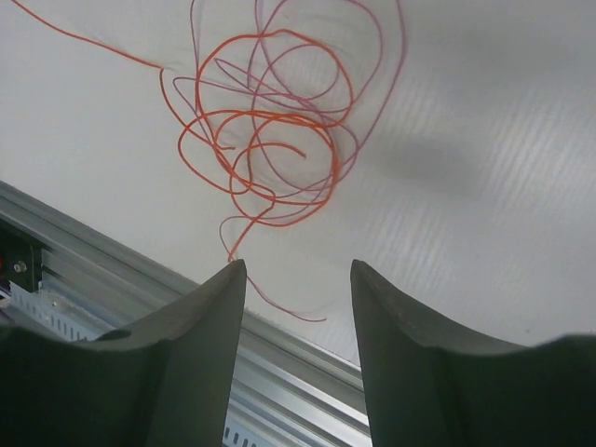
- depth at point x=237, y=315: 0.133 m
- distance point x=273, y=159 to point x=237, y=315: 0.153 m
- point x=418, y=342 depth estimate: 0.068 m
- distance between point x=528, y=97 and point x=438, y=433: 0.194 m
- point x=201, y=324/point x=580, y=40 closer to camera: point x=201, y=324
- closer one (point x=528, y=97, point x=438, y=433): point x=438, y=433
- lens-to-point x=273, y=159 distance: 0.263 m
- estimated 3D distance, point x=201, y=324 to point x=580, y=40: 0.220 m
